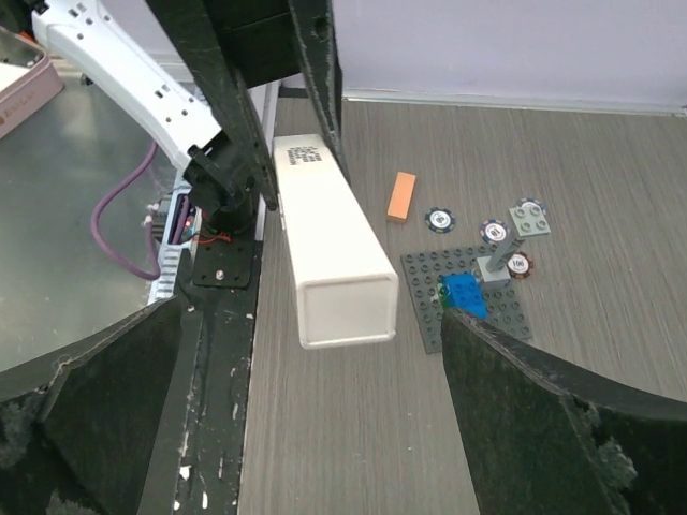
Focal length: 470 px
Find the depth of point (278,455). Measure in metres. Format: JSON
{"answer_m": 0.473}
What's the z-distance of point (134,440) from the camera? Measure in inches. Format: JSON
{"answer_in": 4.3}
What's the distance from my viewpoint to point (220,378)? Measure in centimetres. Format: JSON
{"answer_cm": 50.4}
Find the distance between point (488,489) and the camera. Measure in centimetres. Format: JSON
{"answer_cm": 10.9}
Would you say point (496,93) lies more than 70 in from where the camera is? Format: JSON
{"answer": false}
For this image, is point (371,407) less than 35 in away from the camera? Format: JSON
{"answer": true}
